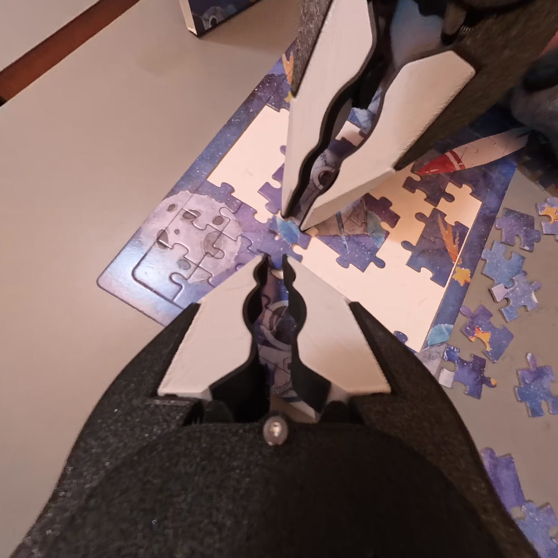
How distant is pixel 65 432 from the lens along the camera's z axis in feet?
0.414

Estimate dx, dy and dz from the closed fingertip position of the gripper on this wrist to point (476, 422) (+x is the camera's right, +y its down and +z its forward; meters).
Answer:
(0.129, 0.108, 0.000)

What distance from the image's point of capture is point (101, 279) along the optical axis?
14.4 cm

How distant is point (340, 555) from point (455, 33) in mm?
155

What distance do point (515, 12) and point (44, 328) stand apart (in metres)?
0.251

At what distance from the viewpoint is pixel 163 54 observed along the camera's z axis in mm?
180

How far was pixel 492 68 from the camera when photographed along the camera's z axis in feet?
0.283

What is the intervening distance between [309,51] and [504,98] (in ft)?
0.677

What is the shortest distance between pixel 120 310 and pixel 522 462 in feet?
0.891

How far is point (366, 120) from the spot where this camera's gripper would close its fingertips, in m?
0.140

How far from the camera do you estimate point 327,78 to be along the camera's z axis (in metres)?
0.109

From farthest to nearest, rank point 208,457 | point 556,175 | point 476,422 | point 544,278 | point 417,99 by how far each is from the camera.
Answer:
1. point 556,175
2. point 544,278
3. point 476,422
4. point 417,99
5. point 208,457

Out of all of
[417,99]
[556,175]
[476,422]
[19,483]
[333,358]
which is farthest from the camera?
[556,175]

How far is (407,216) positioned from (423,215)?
0.014 meters

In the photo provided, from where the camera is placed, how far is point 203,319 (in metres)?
0.086

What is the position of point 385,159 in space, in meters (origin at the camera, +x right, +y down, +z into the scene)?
(0.051, -0.058, 0.113)

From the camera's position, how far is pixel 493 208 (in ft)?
0.616

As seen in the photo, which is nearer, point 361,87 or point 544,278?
point 361,87

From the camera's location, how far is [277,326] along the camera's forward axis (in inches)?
5.92

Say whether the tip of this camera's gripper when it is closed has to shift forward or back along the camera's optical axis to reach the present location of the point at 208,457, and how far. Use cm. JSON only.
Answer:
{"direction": "back", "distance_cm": 10.5}

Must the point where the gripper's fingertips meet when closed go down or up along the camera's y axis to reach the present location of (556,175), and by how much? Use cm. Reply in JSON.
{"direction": "up", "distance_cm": 7.5}

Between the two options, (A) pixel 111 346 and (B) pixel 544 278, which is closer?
(A) pixel 111 346

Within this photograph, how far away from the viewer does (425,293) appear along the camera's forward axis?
0.167 metres

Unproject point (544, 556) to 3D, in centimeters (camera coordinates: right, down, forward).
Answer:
(16.0, 16.7, 14.1)

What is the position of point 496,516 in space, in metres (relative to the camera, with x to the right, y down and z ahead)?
(0.040, 0.044, 0.043)

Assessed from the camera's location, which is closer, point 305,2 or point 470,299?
point 305,2

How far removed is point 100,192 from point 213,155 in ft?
0.256
